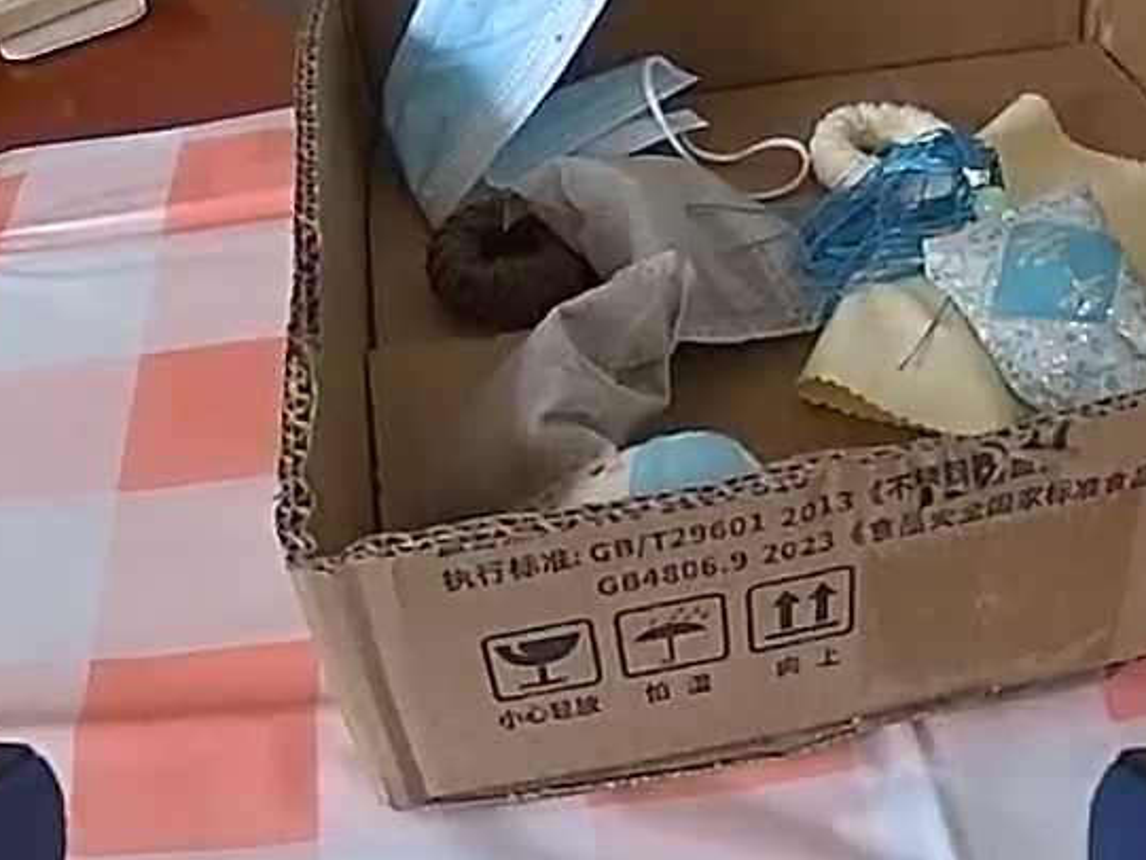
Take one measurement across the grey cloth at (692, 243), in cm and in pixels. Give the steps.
True size ≈ 6.9 cm
Edges: (586, 157), (803, 334)
Size in pixels = sqrt((803 - 586)^2 + (334 - 157)^2) = 280 px
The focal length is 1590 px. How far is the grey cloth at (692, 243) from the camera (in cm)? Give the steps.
Depth = focal length * true size / size in pixels = 1590 * 6.9 / 280 = 39.2 cm
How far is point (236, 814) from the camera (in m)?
0.311
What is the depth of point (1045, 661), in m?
0.305
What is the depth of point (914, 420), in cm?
34.7
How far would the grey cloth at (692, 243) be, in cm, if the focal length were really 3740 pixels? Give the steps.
Depth = focal length * true size / size in pixels = 3740 * 6.9 / 280 = 92.2 cm
